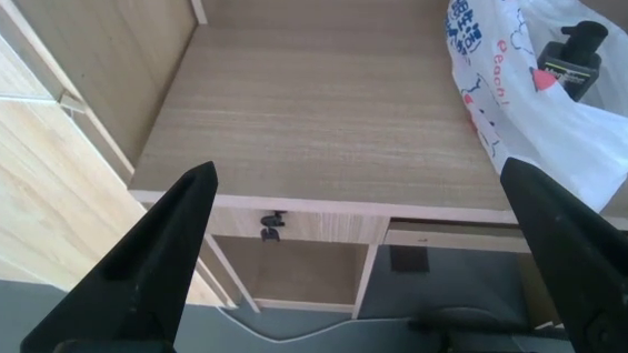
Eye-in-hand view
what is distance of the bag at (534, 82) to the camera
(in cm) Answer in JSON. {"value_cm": 35.1}
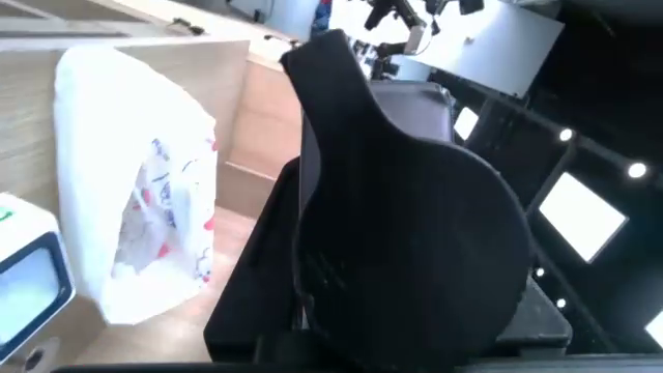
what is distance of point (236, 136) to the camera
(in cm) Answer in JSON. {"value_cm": 88.8}
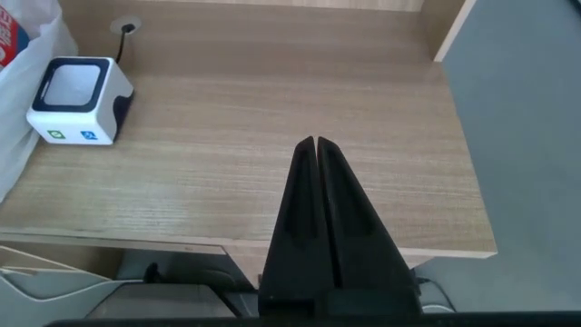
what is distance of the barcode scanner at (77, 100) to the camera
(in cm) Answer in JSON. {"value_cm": 38.7}
